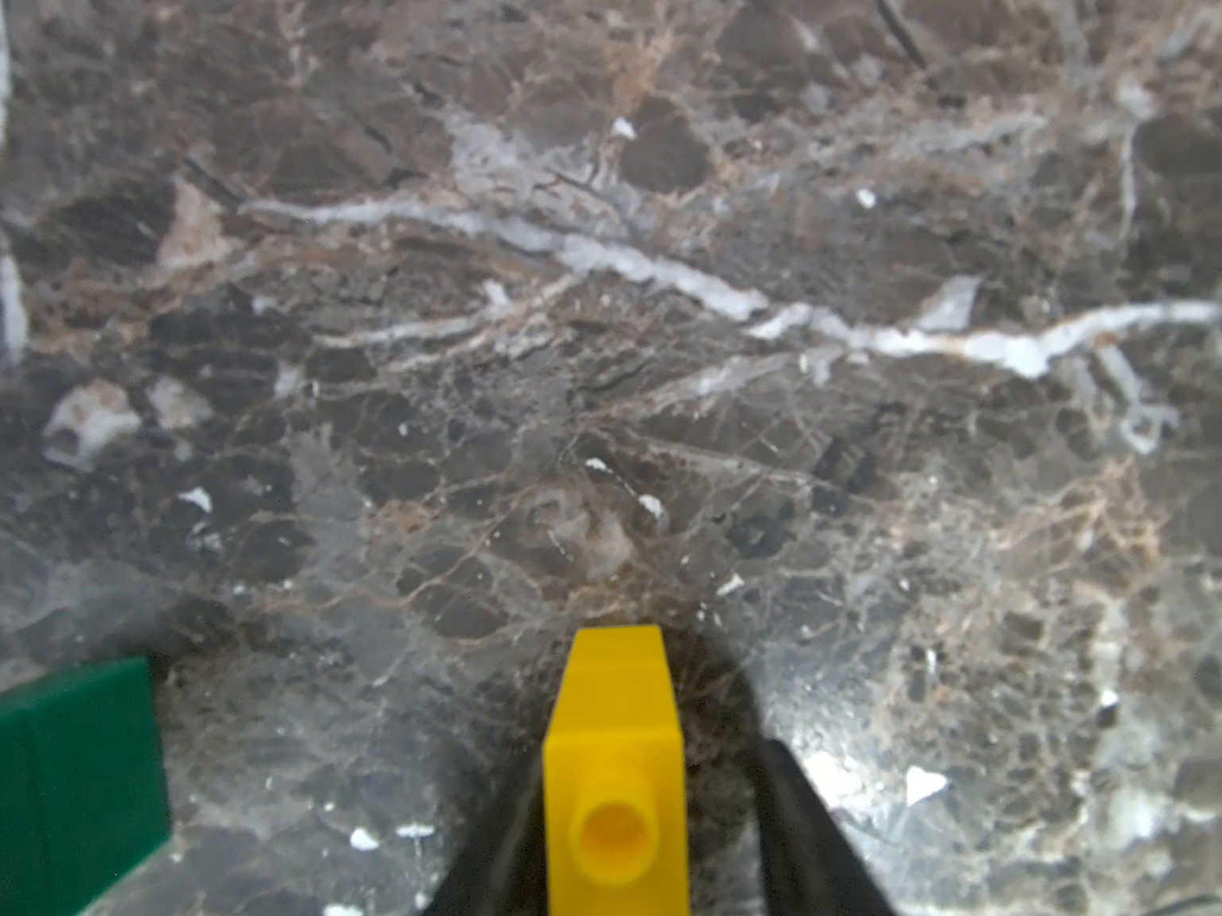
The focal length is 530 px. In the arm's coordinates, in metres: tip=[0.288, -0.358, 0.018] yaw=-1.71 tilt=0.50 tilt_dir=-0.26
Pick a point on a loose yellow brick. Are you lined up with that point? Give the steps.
Loose yellow brick: pixel (614, 783)
Spot straight below the gripper: (647, 763)
Gap right in the image ≈ -0.006 m
Gap up in the image ≈ 0.017 m, ignoring height (the point only appears below the landing spot because of the viewpoint)
Image right, in the arm's axes = (cos(yaw), sin(yaw)) = (cos(-1.71), sin(-1.71)) = (-0.139, -0.990)
Image up, in the arm's axes = (-sin(yaw), cos(yaw)) = (0.990, -0.139)
Move = gap right × image right + gap up × image up = -0.006 × (-0.139, -0.990) + 0.017 × (0.990, -0.139) = (0.018, 0.004) m
New position = tip + move = (0.288, -0.358) + (0.018, 0.004) = (0.306, -0.354) m
Length of the move = √(0.018² + 0.004²) = 0.018 m
Lined up (within 0.02 m)? 0.018 < 0.02, so yes
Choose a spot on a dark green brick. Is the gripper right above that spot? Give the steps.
Dark green brick: pixel (24, 783)
Spot straight below the gripper: (647, 763)
Gap right in the image ≈ -0.090 m
Gap up in the image ≈ 0.008 m, ignoring height (the point only appears below the landing spot because of the viewpoint)
Image right, in the arm's axes = (cos(yaw), sin(yaw)) = (cos(-1.71), sin(-1.71)) = (-0.139, -0.990)
Image up, in the arm's axes = (-sin(yaw), cos(yaw)) = (0.990, -0.139)
Move = gap right × image right + gap up × image up = -0.090 × (-0.139, -0.990) + 0.008 × (0.990, -0.139) = (0.020, 0.088) m
New position = tip + move = (0.288, -0.358) + (0.020, 0.088) = (0.308, -0.270) m
Length of the move = √(0.020² + 0.088²) = 0.090 m
Lined up (within 0.02 m)? 0.090 ≥ 0.02, so no
